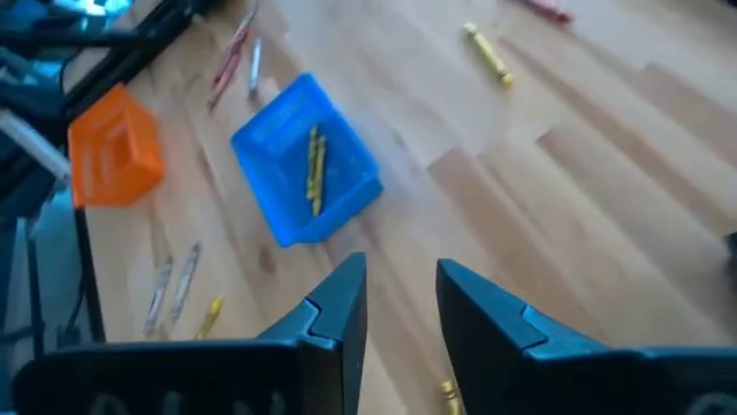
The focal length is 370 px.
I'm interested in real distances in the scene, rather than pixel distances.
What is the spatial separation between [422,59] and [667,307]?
12.48 inches

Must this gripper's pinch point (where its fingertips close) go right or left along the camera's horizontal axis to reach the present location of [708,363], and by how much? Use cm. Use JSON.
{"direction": "right", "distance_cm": 2.2}

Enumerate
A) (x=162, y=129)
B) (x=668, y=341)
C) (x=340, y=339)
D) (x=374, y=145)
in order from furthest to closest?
(x=162, y=129), (x=374, y=145), (x=668, y=341), (x=340, y=339)

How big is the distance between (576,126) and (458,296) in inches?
11.94

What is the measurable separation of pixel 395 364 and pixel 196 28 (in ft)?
1.929

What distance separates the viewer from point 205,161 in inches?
19.55

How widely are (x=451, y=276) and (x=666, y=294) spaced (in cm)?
26.6

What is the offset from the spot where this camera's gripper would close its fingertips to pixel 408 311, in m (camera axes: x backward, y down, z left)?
(-0.228, 0.075, -0.020)

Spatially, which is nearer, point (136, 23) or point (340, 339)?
point (340, 339)

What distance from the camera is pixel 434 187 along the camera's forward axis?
0.362 meters

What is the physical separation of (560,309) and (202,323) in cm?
36.8

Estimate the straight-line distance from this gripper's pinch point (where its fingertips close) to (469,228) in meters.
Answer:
0.240

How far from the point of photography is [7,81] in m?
0.586

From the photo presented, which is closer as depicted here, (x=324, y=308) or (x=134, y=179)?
(x=324, y=308)

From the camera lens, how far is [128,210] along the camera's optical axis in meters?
0.530

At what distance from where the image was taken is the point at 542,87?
1.143 feet

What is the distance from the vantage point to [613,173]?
305 millimetres

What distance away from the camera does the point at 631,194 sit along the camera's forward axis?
0.296 meters

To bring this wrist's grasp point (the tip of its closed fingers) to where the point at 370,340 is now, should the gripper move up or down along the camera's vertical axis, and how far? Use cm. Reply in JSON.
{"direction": "down", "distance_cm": 10.2}

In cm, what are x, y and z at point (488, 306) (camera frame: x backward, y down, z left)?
(-7.5, 2.0, -2.3)

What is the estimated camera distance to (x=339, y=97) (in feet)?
1.444

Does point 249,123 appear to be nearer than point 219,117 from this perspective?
Yes

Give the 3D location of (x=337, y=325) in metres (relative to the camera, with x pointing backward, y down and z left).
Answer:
(-0.065, 0.020, 0.006)

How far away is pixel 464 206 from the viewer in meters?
0.345

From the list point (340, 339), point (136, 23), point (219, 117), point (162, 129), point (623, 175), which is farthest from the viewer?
point (136, 23)

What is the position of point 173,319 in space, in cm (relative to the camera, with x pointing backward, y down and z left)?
(-43.9, 13.2, 23.7)

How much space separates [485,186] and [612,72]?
0.148m
